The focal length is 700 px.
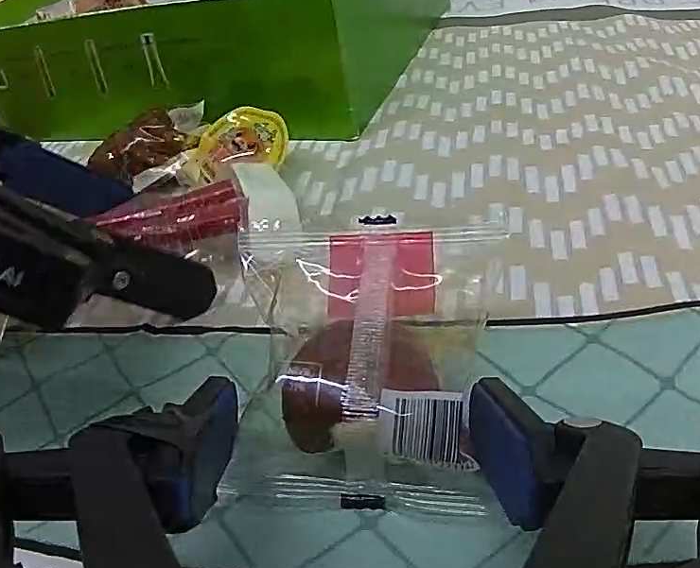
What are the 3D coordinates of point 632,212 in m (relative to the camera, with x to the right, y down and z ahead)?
(0.097, -0.023, 0.229)

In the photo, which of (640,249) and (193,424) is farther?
(640,249)

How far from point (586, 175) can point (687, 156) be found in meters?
0.045

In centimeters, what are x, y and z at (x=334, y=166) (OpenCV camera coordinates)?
(-0.6, -4.8, 28.7)

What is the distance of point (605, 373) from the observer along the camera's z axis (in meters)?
0.174

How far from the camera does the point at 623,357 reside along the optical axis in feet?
0.584

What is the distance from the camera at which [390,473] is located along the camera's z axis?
13.6cm

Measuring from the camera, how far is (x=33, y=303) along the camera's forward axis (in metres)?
0.146

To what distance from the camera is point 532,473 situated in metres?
0.096

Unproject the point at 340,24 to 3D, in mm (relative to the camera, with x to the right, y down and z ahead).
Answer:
(-4, -105, 272)

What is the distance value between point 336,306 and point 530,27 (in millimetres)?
310

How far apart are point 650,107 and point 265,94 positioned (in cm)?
17.3

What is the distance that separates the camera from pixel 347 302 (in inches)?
6.06

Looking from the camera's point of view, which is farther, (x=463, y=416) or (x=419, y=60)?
(x=419, y=60)

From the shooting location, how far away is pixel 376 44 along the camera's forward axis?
0.313 m

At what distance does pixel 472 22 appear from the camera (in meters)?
0.417

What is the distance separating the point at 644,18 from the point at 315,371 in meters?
0.350

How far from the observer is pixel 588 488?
7.9 cm

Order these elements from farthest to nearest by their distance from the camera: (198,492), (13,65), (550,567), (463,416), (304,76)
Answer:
(13,65)
(304,76)
(463,416)
(198,492)
(550,567)

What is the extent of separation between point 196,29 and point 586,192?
0.178 m

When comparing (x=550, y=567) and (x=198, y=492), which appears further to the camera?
(x=198, y=492)

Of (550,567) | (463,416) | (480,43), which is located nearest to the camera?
(550,567)

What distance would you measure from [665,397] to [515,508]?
0.275 ft
